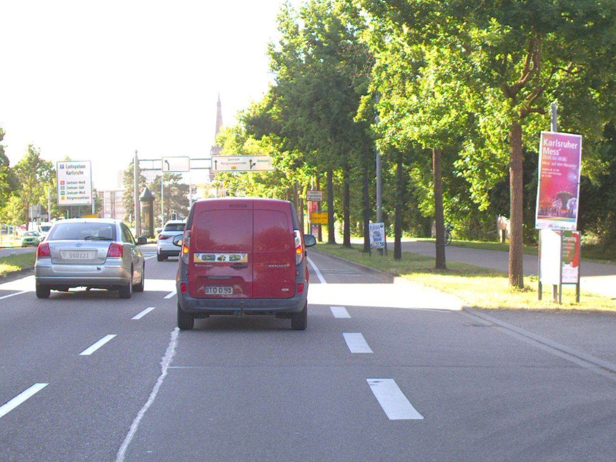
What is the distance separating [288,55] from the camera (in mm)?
78975

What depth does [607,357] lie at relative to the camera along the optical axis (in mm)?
17533

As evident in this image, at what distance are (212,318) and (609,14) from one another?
9.31m

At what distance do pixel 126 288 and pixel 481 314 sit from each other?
695 cm

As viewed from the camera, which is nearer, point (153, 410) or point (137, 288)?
point (153, 410)

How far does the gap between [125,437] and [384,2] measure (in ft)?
59.4

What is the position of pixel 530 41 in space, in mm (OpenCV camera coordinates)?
(3713, -3146, 26819)

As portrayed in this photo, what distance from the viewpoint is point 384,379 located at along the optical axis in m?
15.0

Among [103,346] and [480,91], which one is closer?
[103,346]

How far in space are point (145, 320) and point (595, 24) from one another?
912 cm

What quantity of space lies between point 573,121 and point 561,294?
3094 mm

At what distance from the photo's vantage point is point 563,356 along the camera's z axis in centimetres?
1780

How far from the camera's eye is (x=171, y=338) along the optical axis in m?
19.7

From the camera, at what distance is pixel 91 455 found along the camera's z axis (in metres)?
10.2

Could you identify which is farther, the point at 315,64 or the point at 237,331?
the point at 315,64

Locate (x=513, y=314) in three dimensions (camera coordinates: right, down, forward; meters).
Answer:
(3.15, 1.27, 24.52)

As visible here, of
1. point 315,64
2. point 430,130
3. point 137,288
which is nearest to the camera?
point 137,288

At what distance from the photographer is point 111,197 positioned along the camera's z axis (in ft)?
237

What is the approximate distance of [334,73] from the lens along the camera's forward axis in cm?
5756

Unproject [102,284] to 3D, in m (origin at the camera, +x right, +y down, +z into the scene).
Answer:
(-3.62, 0.94, 27.94)

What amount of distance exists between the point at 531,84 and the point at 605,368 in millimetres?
13486

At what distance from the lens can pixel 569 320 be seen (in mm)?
23200

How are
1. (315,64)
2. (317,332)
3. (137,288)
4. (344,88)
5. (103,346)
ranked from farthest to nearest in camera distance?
(315,64) → (344,88) → (137,288) → (317,332) → (103,346)
